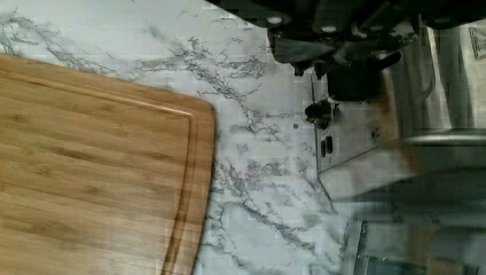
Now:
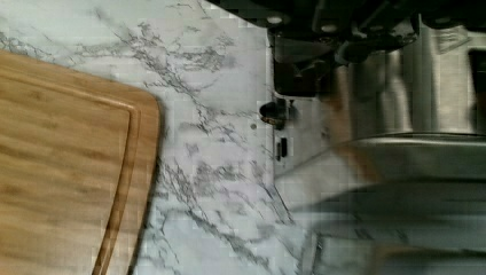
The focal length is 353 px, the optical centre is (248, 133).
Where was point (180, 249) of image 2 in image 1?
[238, 238]
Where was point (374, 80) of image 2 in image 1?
[417, 86]
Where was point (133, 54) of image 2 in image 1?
[186, 66]
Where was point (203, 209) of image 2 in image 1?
[255, 201]
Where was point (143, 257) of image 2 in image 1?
[205, 244]
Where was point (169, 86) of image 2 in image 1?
[219, 93]
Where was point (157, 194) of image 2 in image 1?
[214, 189]
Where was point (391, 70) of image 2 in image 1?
[432, 77]
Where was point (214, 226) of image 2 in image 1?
[265, 216]
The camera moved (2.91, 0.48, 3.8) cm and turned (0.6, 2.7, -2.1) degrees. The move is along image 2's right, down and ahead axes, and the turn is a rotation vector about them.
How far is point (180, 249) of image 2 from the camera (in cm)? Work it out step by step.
In image 1: (238, 238)
Lens distortion: small
Corrected for the turn = (238, 238) rotated by (-0.6, -2.7, 2.1) degrees = (217, 242)
Parallax in x = 217 − 180 = 37 px
Pixels from centre = 217 − 248 = -31 px
Depth = (focal length × move right − pixels from centre × move ahead) / parallax = (353 × 2.91 − (-31) × 3.8) / 37 = (1027.23 − (-117.8)) / 37 = 1145.03 / 37 = 30.9 cm
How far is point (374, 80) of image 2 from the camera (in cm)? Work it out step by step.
In image 1: (417, 86)
Lens distortion: small
Corrected for the turn = (417, 86) rotated by (-0.6, -2.7, 2.1) degrees = (398, 96)
Parallax in x = 398 − 374 = 24 px
Pixels from centre = 398 − 248 = 150 px
Depth = (focal length × move right − pixels from centre × move ahead) / parallax = (353 × 2.91 − 150 × 3.8) / 24 = (1027.23 − 570) / 24 = 457.23 / 24 = 19.1 cm
